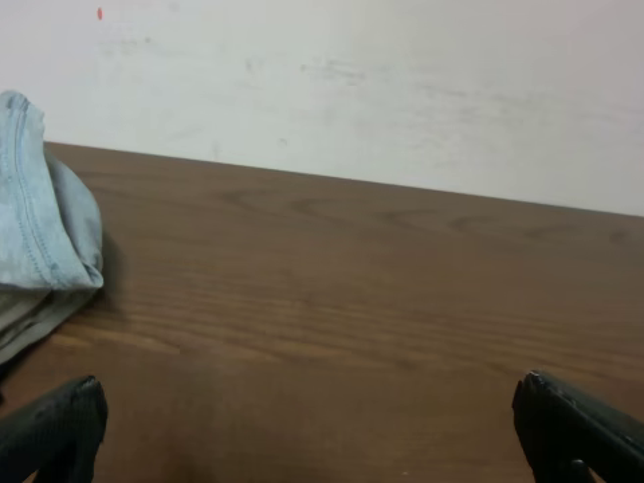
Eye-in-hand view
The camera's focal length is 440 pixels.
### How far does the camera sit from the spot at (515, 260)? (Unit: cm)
Close to 50.4 cm.

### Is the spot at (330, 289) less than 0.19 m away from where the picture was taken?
No

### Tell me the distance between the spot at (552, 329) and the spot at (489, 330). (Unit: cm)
Roughly 6.6 cm in a straight line.

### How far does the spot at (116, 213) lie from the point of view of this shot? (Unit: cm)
It's about 44.8 cm away.

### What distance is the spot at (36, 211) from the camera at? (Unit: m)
About 0.243 m from the camera.

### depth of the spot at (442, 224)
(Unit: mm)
550 mm from the camera.

